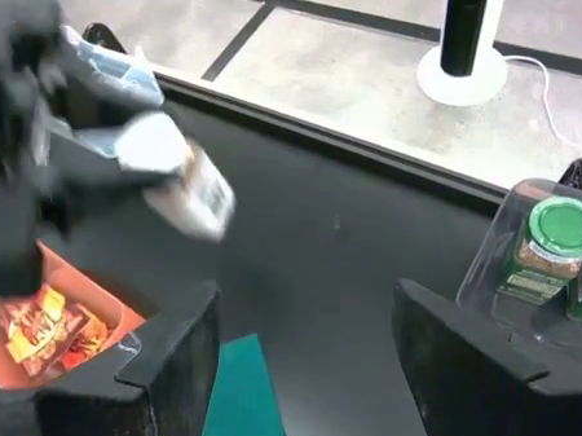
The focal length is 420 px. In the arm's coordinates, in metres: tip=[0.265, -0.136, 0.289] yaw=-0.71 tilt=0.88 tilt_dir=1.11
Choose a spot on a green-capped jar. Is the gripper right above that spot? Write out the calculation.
Green-capped jar: pixel (560, 234)
Where the gripper would land: (386, 406)
Gap right in the picture ≈ 0.132 m
Gap up in the picture ≈ 0.094 m
Picture right, in the arm's axes = (cos(yaw), sin(yaw)) = (cos(-0.71), sin(-0.71)) = (0.758, -0.652)
Picture up, in the arm's axes = (-sin(yaw), cos(yaw)) = (0.652, 0.758)
Move = gap right × picture right + gap up × picture up = 0.132 × (0.758, -0.652) + 0.094 × (0.652, 0.758) = (0.161, -0.015) m
Goal = tip + move = (0.265, -0.136) + (0.161, -0.015) = (0.426, -0.151) m
Distance to move = √(0.161² + (-0.015)²) = 0.162 m
Lined up (within 0.02 m)? 0.162 ≥ 0.02, so no
